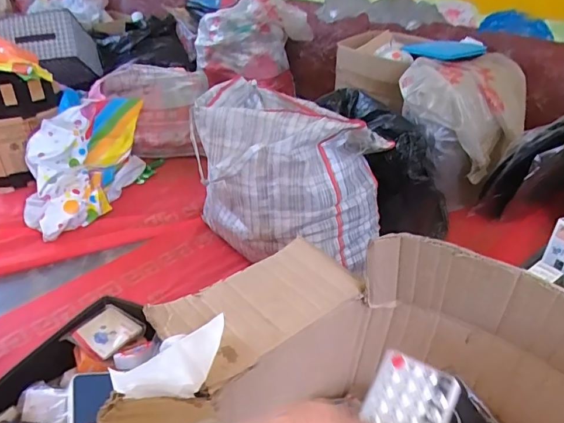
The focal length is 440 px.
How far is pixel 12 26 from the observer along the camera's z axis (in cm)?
221.7

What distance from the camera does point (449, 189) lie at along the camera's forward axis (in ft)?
4.863

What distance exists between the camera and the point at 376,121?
1.404m

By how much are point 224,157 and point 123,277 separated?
0.471m

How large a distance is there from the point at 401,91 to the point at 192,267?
2.784 feet

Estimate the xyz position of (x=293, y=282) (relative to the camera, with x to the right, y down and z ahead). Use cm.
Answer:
(1.7, 10.7, 66.0)

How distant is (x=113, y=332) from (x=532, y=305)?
70.0 centimetres

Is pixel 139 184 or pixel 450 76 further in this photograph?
pixel 139 184

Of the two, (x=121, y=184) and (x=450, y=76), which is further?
(x=121, y=184)

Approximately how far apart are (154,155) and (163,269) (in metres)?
0.705

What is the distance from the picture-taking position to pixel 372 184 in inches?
43.13

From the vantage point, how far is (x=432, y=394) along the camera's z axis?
9.40 inches

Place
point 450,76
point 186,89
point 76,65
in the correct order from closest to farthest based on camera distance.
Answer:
point 450,76 < point 186,89 < point 76,65

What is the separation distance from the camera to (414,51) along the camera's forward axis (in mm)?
1486

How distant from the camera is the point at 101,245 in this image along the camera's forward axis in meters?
1.297

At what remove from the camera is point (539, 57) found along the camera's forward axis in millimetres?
1522

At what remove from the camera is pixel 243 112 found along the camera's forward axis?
944mm

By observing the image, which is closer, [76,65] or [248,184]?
[248,184]

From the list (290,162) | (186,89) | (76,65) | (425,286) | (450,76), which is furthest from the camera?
(76,65)

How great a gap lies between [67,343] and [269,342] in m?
0.444

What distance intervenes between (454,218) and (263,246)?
0.760 m

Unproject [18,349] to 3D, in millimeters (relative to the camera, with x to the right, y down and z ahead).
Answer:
(-604, 317, 1020)

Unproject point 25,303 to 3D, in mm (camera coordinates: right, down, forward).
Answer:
(-648, 233, 1119)
